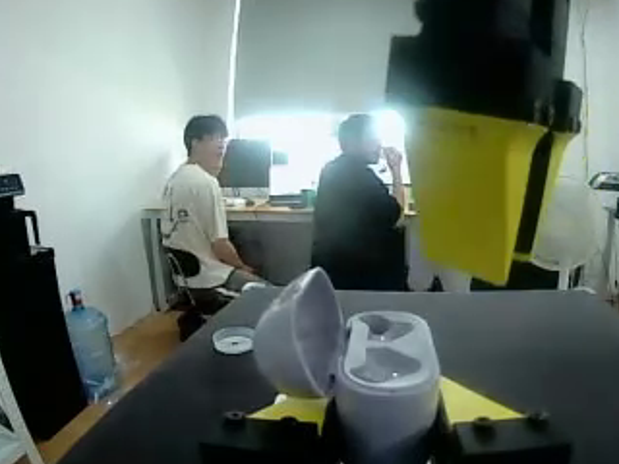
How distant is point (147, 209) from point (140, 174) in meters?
0.22

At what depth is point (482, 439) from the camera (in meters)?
0.07

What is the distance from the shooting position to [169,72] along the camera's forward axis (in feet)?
8.53

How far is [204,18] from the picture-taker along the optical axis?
287.8 centimetres

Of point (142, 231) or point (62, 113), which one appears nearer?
point (62, 113)

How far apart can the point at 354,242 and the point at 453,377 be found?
3.758 feet

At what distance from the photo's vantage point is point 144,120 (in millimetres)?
2414

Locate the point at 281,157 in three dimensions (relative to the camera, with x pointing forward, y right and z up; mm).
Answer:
(2728, -197, 500)

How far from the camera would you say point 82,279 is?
1972mm

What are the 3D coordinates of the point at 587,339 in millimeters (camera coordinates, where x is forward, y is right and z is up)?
(462, 384, -157)

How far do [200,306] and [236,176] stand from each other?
3.465 ft

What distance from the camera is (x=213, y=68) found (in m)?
2.98

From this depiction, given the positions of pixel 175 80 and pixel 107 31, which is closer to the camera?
pixel 107 31

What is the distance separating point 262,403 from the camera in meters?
0.40

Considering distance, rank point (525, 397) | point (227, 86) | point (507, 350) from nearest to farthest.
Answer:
point (525, 397)
point (507, 350)
point (227, 86)

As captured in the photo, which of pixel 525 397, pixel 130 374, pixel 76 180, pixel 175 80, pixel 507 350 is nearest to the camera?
pixel 525 397

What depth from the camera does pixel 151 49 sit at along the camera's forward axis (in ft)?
7.82

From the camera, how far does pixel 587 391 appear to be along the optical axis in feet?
1.12

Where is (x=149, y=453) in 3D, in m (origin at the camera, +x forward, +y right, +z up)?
(0.310, -0.153, -0.196)

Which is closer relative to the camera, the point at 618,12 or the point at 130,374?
the point at 130,374

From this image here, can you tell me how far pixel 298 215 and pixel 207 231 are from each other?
0.54m

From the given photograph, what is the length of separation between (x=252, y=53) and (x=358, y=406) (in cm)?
315.5

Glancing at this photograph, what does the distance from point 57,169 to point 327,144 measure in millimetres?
1784
